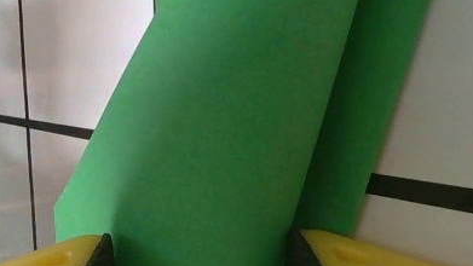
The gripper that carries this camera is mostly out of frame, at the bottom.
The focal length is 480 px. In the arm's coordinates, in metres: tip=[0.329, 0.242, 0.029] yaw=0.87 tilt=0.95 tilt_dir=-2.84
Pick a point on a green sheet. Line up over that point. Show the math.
Green sheet: pixel (192, 172)
Going straight down, the gripper lands at: (201, 257)
Gap right in the picture: about 0.002 m
Gap up in the picture: about 0.018 m
Picture right, in the arm's axes = (cos(yaw), sin(yaw)) = (cos(0.87), sin(0.87)) = (0.645, 0.764)
Picture up, in the arm's axes = (-sin(yaw), cos(yaw)) = (-0.764, 0.645)
Move = gap right * picture right + gap up * picture up = 0.002 * (0.645, 0.764) + 0.018 * (-0.764, 0.645) = (-0.012, 0.013) m
Target = tip + move = (0.329, 0.242) + (-0.012, 0.013) = (0.317, 0.255) m
Distance to move = sqrt((-0.012)^2 + 0.013^2) = 0.018 m
Lined up before the move (within 0.02 m)? 0.018 < 0.02, so yes
